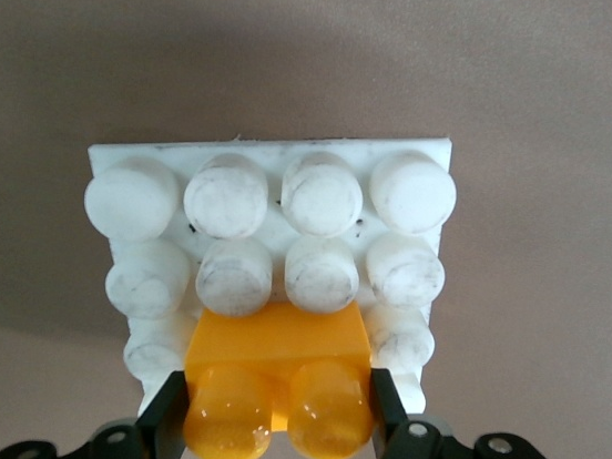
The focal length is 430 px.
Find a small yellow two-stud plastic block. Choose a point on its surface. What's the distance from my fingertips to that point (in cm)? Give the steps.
Where the fingertips would meet: at (281, 387), depth ≈ 16.4 cm
Small yellow two-stud plastic block: at (284, 367), depth ≈ 14.3 cm
Forward = object depth - fingertip depth = 14.3 - 16.4 = -2.1 cm
Right of the fingertips ≈ 0.2 cm
Down from the fingertips ≈ -1.5 cm
Distance = √(forward² + right² + down²) = √((-2.1)² + 0.2² + (-1.5)²) = 2.6 cm
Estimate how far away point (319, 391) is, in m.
0.132
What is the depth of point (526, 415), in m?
0.229
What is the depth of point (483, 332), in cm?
20.3
